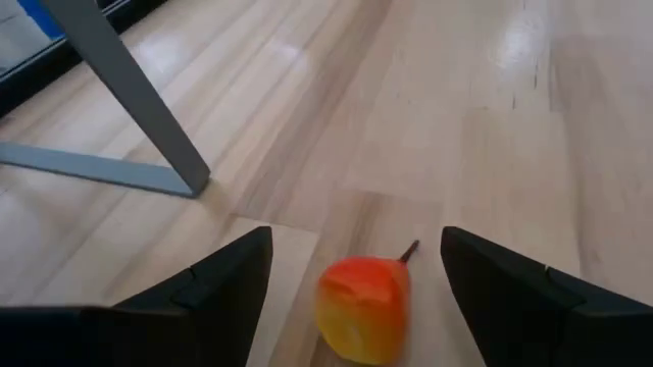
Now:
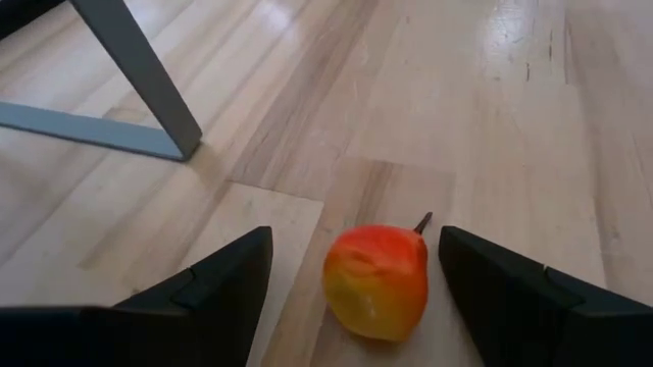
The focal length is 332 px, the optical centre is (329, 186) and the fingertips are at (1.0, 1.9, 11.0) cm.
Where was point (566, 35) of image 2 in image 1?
[551, 65]
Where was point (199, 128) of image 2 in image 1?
[206, 166]
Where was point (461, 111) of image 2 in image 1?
[450, 141]
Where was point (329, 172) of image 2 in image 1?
[325, 204]
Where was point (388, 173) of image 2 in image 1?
[379, 204]
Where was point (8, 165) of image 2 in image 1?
[43, 205]
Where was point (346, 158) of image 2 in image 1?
[341, 190]
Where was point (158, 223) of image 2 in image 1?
[172, 255]
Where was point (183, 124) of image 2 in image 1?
[191, 163]
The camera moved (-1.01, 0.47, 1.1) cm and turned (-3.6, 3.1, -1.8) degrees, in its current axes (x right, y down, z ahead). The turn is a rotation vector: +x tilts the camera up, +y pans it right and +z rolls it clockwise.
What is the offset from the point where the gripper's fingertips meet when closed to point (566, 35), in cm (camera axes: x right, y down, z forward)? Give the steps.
Same point in image 1: (551, 65)
Lens distortion: small
Without the rotation = (551, 65) rotated by (3.6, -3.1, 1.8) degrees = (535, 52)
Disparity in x = 535 - 566 = -31 px
Pixels from centre = 535 - 329 = 206 px
Depth = (focal length * move right - pixels from centre * move ahead) / disparity = (332 * (-1.01) - 206 * 1.1) / (-31) = (-335.32 - 226.6) / (-31) = -561.92 / (-31) = 18.1 cm
Right of the camera ≈ 13.2 cm
Down from the camera ≈ -8.4 cm
Offset = (right, down, depth) - fingertips = (13.2, -8.4, 18.1) - (1.0, 1.9, 11.0) = (12.2, -10.3, 7.1) cm
Would closing now pinch that exact spot? no
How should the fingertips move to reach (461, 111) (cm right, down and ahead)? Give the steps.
Same point in image 1: (450, 141)
Lens distortion: small
Without the rotation = (450, 141) rotated by (3.6, -3.1, 1.8) degrees = (433, 124)
Disparity in x = 433 - 461 = -28 px
Pixels from centre = 433 - 329 = 104 px
Depth = (focal length * move right - pixels from centre * move ahead) / disparity = (332 * (-1.01) - 104 * 1.1) / (-28) = (-335.32 - 114.4) / (-28) = -449.72 / (-28) = 16.1 cm
Right of the camera = (x - centre x) * depth / focal length = (461 - 329) * 16.1 / 332 = 6.4 cm
Down from the camera = (y - centre y) * depth / focal length = (111 - 186) * 16.1 / 332 = -3.6 cm
Offset = (right, down, depth) - fingertips = (6.4, -3.6, 16.1) - (1.0, 1.9, 11.0) = (5.4, -5.5, 5.1) cm
Would closing now pinch that exact spot? no
